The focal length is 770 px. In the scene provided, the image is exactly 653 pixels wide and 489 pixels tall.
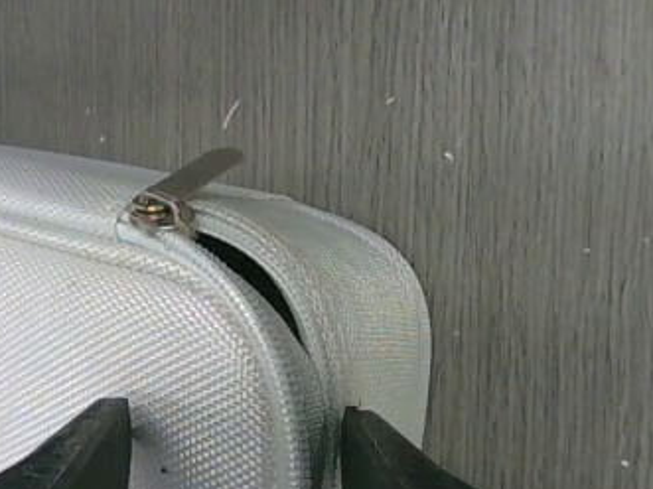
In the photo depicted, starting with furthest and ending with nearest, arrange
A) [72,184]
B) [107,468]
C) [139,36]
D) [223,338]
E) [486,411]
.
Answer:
[139,36]
[486,411]
[72,184]
[223,338]
[107,468]

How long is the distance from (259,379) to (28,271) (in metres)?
0.059

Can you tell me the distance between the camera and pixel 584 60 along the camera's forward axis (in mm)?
209

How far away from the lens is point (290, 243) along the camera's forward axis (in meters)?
0.159

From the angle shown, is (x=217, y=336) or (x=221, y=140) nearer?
(x=217, y=336)

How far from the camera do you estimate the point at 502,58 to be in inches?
8.51

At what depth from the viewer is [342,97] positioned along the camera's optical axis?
232mm

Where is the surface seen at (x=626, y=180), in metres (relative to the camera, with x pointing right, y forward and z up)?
(0.074, 0.204, 0.015)

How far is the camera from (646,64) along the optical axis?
0.668ft

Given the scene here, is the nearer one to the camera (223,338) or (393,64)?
(223,338)

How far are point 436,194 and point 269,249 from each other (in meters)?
0.083

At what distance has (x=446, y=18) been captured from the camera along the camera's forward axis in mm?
222

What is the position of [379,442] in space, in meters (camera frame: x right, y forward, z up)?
(0.008, 0.119, -0.031)

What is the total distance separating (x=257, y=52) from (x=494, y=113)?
0.075m

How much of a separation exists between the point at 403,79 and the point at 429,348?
0.075m

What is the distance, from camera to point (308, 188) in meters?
0.235

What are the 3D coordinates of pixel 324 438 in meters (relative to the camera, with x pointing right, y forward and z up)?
(0.000, 0.143, -0.036)

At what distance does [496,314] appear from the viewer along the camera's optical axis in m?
0.214

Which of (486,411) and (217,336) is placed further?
(486,411)

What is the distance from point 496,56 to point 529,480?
4.48 inches

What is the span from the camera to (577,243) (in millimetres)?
207

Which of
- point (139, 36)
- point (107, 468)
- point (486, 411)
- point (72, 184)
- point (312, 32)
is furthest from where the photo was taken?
point (139, 36)

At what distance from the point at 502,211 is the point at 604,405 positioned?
57mm
